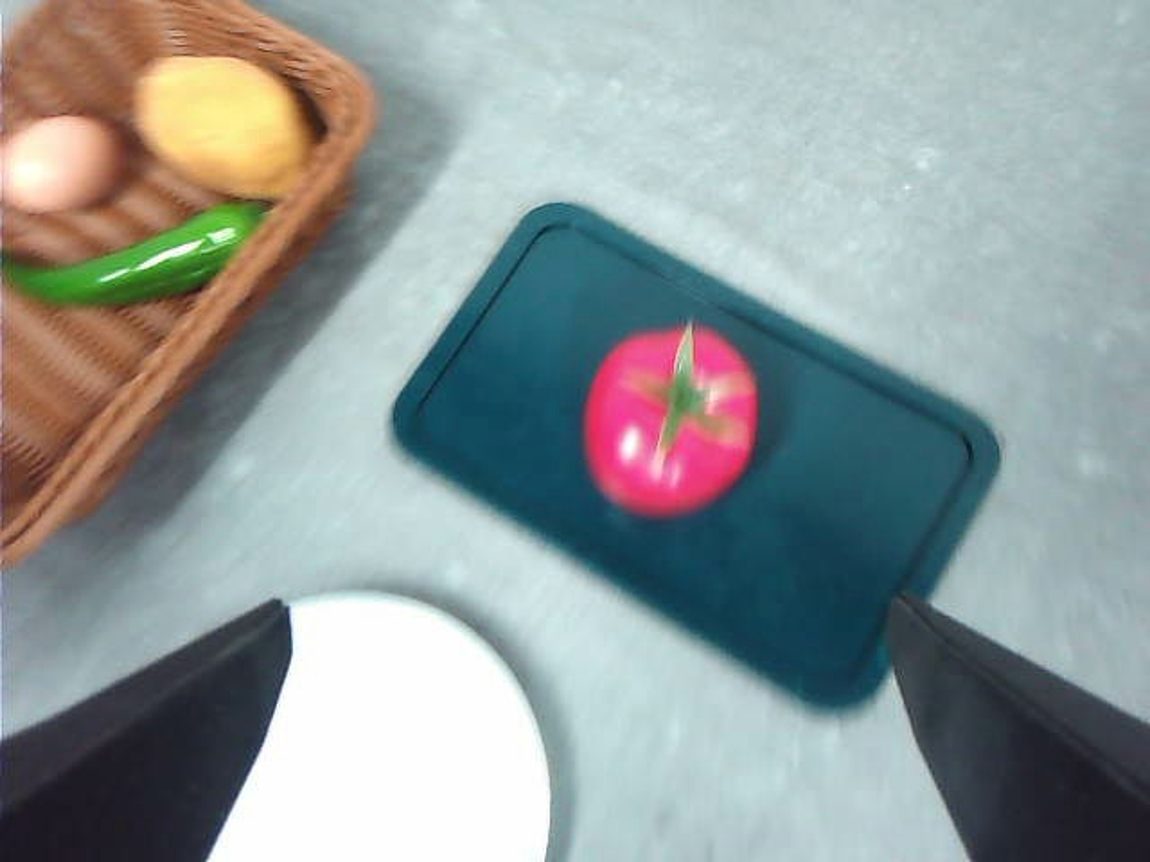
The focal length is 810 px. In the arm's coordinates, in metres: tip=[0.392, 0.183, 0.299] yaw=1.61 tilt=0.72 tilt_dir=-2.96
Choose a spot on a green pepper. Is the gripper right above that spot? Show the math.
Green pepper: pixel (135, 268)
Going straight down, the gripper lands at: (651, 684)
Offset right in the picture ~ -0.242 m
Offset up in the picture ~ 0.187 m
Picture right, in the arm's axes = (cos(yaw), sin(yaw)) = (cos(1.61), sin(1.61)) = (-0.039, 0.999)
Picture up, in the arm's axes = (-sin(yaw), cos(yaw)) = (-0.999, -0.039)
Move = offset right * picture right + offset up * picture up = -0.242 * (-0.039, 0.999) + 0.187 * (-0.999, -0.039) = (-0.177, -0.249) m
Target = tip + move = (0.392, 0.183) + (-0.177, -0.249) = (0.215, -0.066) m
Length of the move = sqrt((-0.177)**2 + (-0.249)**2) = 0.305 m
Lined up (within 0.02 m)? 0.305 >= 0.02, so no
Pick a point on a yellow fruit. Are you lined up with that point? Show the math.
Yellow fruit: pixel (225, 123)
Going straight down, the gripper lands at: (651, 684)
Offset right in the picture ~ -0.190 m
Offset up in the picture ~ 0.243 m
Picture right, in the arm's axes = (cos(yaw), sin(yaw)) = (cos(1.61), sin(1.61)) = (-0.039, 0.999)
Picture up, in the arm's axes = (-sin(yaw), cos(yaw)) = (-0.999, -0.039)
Move = offset right * picture right + offset up * picture up = -0.190 * (-0.039, 0.999) + 0.243 * (-0.999, -0.039) = (-0.235, -0.199) m
Target = tip + move = (0.392, 0.183) + (-0.235, -0.199) = (0.157, -0.016) m
Length of the move = sqrt((-0.235)**2 + (-0.199)**2) = 0.308 m
Lined up (within 0.02 m)? 0.308 >= 0.02, so no
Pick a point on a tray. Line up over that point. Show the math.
Tray: pixel (863, 541)
Going straight down, the gripper lands at: (651, 684)
Offset right in the picture ~ 0.100 m
Offset up in the picture ~ 0.065 m
Picture right, in the arm's axes = (cos(yaw), sin(yaw)) = (cos(1.61), sin(1.61)) = (-0.039, 0.999)
Picture up, in the arm's axes = (-sin(yaw), cos(yaw)) = (-0.999, -0.039)
Move = offset right * picture right + offset up * picture up = 0.100 * (-0.039, 0.999) + 0.065 * (-0.999, -0.039) = (-0.069, 0.097) m
Target = tip + move = (0.392, 0.183) + (-0.069, 0.097) = (0.323, 0.280) m
Length of the move = sqrt((-0.069)**2 + 0.097**2) = 0.119 m
Lined up before the move (within 0.02 m)? 0.119 >= 0.02, so no
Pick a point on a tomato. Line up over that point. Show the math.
Tomato: pixel (669, 419)
Going straight down, the gripper lands at: (651, 684)
Offset right in the picture ~ 0.011 m
Offset up in the picture ~ 0.102 m
Picture right, in the arm's axes = (cos(yaw), sin(yaw)) = (cos(1.61), sin(1.61)) = (-0.039, 0.999)
Picture up, in the arm's axes = (-sin(yaw), cos(yaw)) = (-0.999, -0.039)
Move = offset right * picture right + offset up * picture up = 0.011 * (-0.039, 0.999) + 0.102 * (-0.999, -0.039) = (-0.102, 0.007) m
Target = tip + move = (0.392, 0.183) + (-0.102, 0.007) = (0.290, 0.190) m
Length of the move = sqrt((-0.102)**2 + 0.007**2) = 0.102 m
Lined up before the move (within 0.02 m)? 0.102 >= 0.02, so no
